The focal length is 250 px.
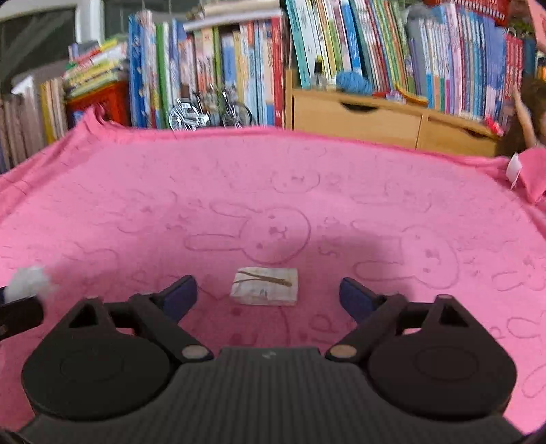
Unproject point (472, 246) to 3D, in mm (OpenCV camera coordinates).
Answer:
(199, 27, 190)

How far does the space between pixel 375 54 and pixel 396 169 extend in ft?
0.866

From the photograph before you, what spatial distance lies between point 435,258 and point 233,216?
0.187 m

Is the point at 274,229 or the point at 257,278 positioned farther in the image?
the point at 274,229

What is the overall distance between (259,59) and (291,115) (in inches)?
5.30

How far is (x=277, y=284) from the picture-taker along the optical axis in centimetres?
16.9

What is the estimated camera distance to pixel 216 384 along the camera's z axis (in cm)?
4.5

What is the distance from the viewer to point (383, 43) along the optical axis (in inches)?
14.74

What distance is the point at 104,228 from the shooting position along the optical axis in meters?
0.219

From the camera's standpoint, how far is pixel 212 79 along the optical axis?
47.0cm

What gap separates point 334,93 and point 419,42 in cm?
20.3

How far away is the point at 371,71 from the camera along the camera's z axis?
16.35 inches

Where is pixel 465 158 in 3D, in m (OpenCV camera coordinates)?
(0.354, -0.110, 0.351)

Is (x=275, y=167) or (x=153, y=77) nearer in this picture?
(x=275, y=167)

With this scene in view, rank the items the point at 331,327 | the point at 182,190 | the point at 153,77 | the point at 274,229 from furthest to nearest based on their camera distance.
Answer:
1. the point at 153,77
2. the point at 182,190
3. the point at 274,229
4. the point at 331,327

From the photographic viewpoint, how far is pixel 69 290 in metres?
0.153

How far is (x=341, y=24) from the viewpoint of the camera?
373 millimetres

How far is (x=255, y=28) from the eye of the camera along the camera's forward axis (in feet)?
1.291

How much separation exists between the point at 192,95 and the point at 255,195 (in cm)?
36.4

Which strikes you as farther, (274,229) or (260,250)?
(274,229)

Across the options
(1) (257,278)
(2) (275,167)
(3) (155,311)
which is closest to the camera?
(3) (155,311)

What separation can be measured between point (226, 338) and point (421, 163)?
0.378 m

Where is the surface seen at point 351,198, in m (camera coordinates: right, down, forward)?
(0.086, -0.022, 0.259)
